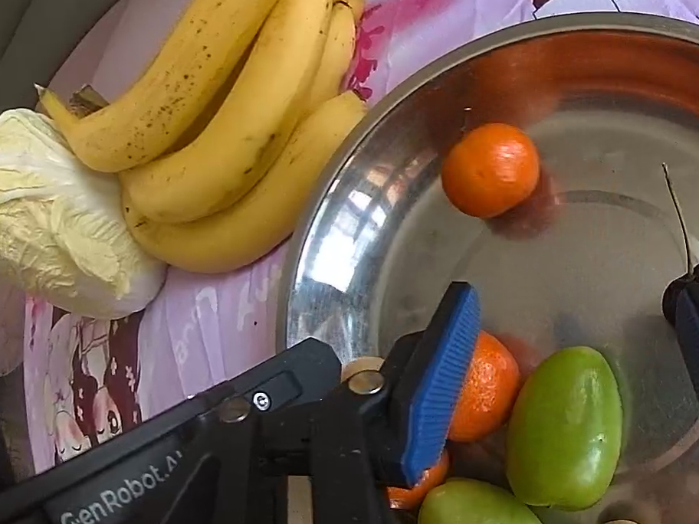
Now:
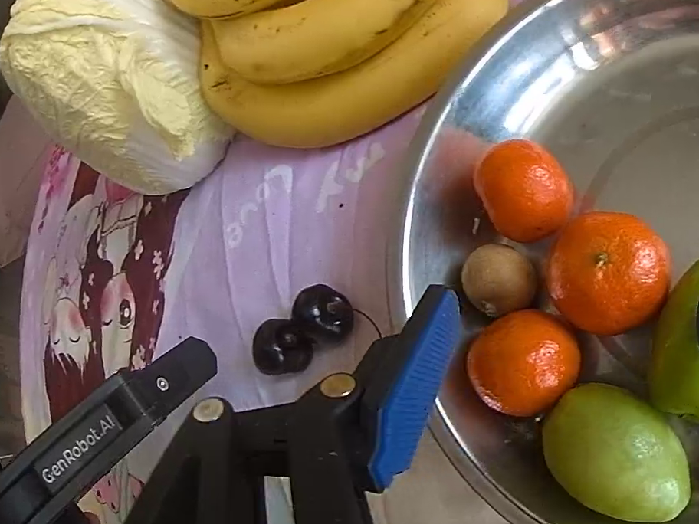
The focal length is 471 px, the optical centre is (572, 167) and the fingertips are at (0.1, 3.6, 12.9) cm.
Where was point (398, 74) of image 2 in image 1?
[275, 202]
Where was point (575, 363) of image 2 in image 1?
[444, 460]
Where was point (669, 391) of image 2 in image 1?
[524, 485]
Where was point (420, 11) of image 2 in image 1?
[281, 142]
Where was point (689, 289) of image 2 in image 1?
[532, 394]
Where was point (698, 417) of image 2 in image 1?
[557, 507]
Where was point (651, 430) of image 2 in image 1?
[515, 518]
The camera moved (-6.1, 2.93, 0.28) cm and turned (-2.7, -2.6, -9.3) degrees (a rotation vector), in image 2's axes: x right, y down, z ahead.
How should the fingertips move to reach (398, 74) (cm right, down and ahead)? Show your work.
Match in image 1: (275, 202)
Lens distortion: too large to triangulate
Depth by eye ~ 21.9 cm
Right of the camera ~ -8.7 cm
Down from the camera ~ -4.6 cm
From the fingertips = (right, down, depth) - fingertips = (-8.7, -4.6, 21.9) - (0.1, 3.6, 12.9) = (-8.8, -8.2, 9.0) cm
Between the fingers? no
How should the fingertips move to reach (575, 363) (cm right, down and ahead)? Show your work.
Match in image 1: (444, 460)
Lens distortion: too large to triangulate
Depth by eye ~ 15.0 cm
Right of the camera ~ 0.1 cm
Down from the camera ~ 6.6 cm
From the fingertips = (right, down, depth) - fingertips = (0.1, 6.6, 15.0) - (0.1, 3.6, 12.9) = (0.0, 3.0, 2.1) cm
Between the fingers? no
